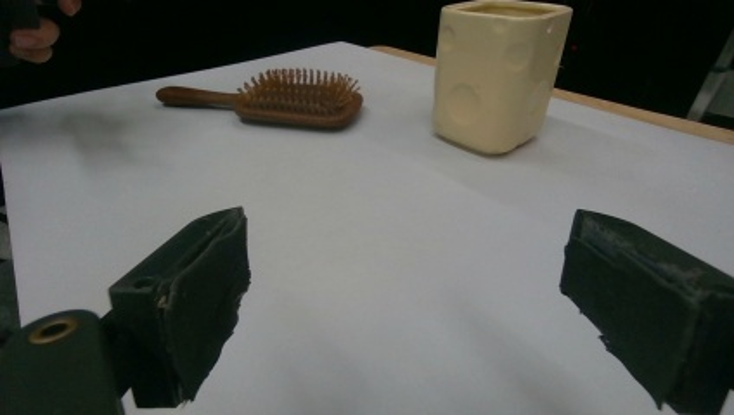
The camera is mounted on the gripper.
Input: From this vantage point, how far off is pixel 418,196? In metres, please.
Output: Relative to the camera, pixel 418,196 sits at a depth of 0.277 m.
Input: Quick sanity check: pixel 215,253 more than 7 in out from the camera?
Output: nope
